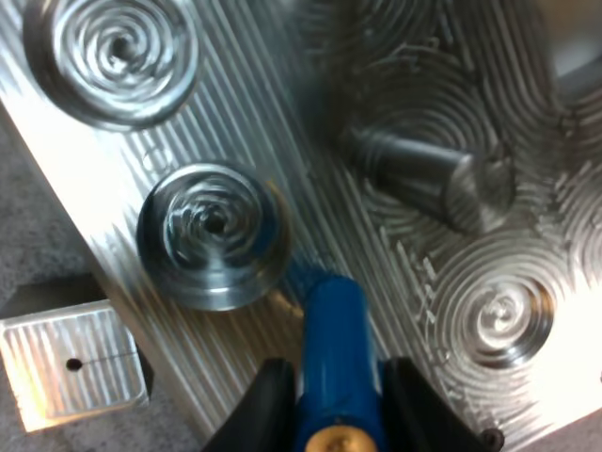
open gripper how much for the round pocket @ [212, 236]? Use cm. No need to be exact. Answer in JSON. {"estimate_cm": 4}
